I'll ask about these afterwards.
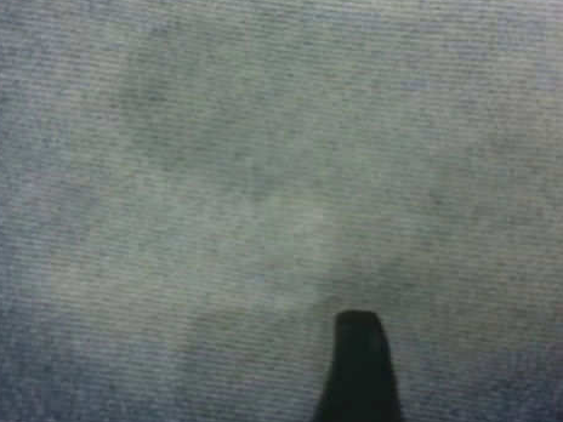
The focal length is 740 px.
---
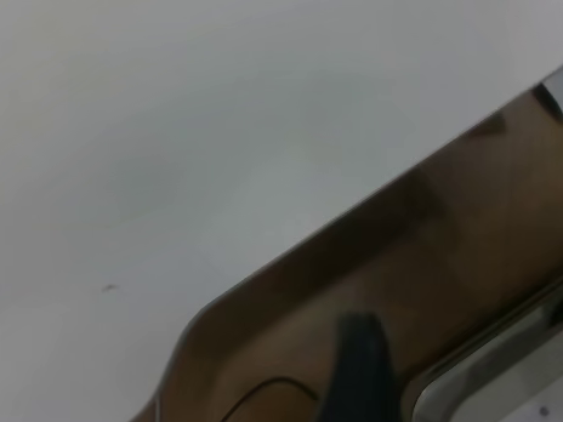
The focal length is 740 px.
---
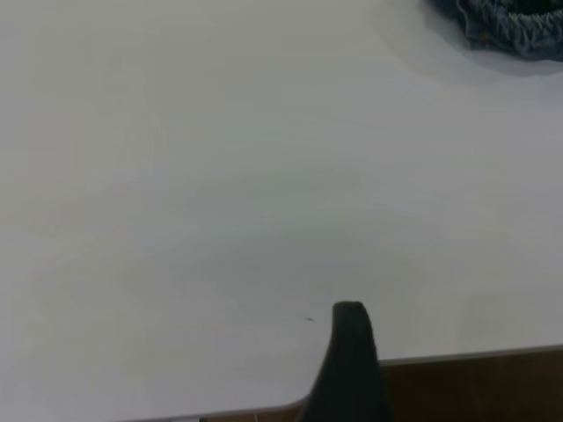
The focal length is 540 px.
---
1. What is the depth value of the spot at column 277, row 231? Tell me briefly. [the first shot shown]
Somewhere near 14.1 centimetres.
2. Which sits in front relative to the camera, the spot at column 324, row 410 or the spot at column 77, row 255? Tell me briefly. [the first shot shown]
Going with the spot at column 324, row 410.
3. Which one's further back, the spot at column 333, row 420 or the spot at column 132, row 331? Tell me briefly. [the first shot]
It's the spot at column 132, row 331.
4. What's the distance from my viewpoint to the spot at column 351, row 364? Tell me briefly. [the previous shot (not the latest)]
It's 10.6 centimetres away.
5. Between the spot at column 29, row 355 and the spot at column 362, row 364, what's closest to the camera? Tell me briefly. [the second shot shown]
That's the spot at column 362, row 364.
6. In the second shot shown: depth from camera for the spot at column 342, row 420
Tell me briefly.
It's roughly 9.3 centimetres from the lens.
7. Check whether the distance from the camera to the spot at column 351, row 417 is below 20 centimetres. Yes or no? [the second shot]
Yes
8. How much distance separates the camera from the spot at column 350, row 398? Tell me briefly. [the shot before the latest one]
9.8 centimetres from the camera.
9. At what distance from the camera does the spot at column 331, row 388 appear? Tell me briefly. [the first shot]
The spot at column 331, row 388 sits about 10.1 centimetres away.
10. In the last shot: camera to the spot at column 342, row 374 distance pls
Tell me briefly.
The camera is 9.4 centimetres from the spot at column 342, row 374.
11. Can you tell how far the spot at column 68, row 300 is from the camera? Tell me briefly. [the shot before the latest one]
It's roughly 36.7 centimetres from the lens.
